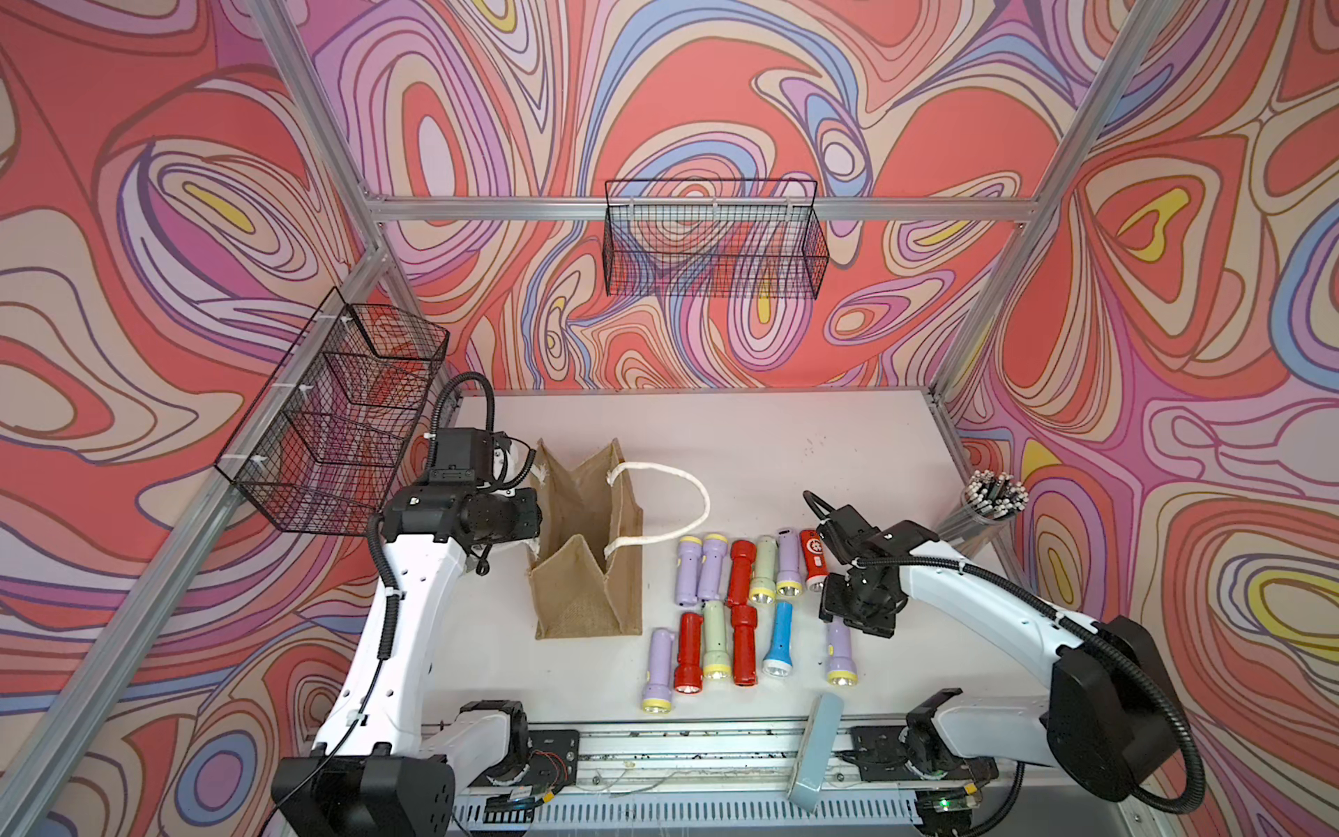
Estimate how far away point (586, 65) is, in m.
0.773
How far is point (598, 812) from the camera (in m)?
0.713
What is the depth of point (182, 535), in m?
0.570
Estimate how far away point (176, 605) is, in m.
0.539
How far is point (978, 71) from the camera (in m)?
0.773
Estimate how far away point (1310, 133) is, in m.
0.535
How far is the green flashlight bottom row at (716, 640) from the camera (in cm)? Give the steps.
Edges: (716, 600), (716, 679)
Real size ≈ 12.2 cm
Size in the image = 679 - 600 = 79 px
Focal length ≈ 510 px
Depth = focal length × real size / size in the image = 510 × 12.2 / 79 = 78.8 cm
